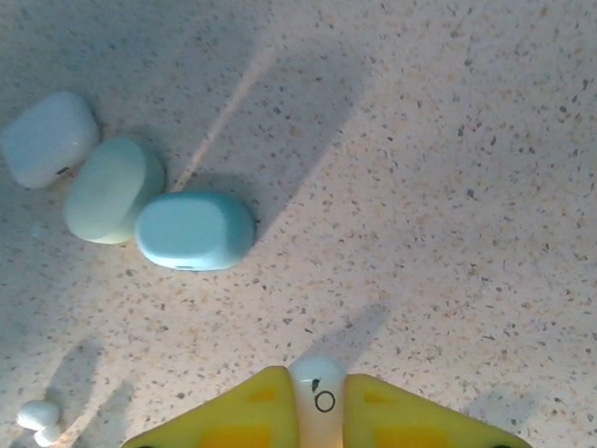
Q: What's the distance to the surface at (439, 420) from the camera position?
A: Somewhere near 7.0 centimeters.
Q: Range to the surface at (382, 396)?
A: 7.9 centimeters or so.
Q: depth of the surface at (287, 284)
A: I'd estimate 23.8 centimeters.
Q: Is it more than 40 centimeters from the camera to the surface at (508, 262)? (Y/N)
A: N.
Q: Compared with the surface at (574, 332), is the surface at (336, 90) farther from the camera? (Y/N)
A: Y.
